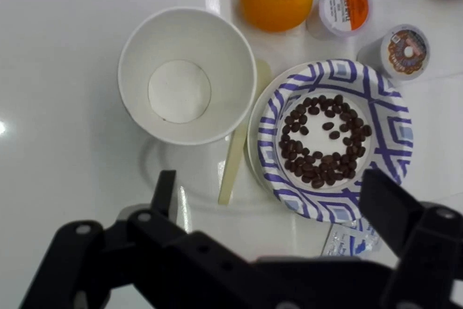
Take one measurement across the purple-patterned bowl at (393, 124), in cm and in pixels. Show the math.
Physical size ≈ 15.0 cm
Opposite edges: (304, 217), (356, 61)
Apparent size = √((356 - 304)² + (217 - 61)²) = 164 px
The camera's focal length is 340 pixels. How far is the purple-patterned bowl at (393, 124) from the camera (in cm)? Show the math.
Distance = focal length × physical size / apparent size = 340 × 15.0 / 164 = 31.1 cm
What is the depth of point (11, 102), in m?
0.31
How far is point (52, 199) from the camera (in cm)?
32.0
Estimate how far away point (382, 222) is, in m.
0.14
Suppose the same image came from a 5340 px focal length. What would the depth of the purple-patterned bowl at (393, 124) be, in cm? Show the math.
Distance = focal length × physical size / apparent size = 5340 × 15.0 / 164 = 488.4 cm
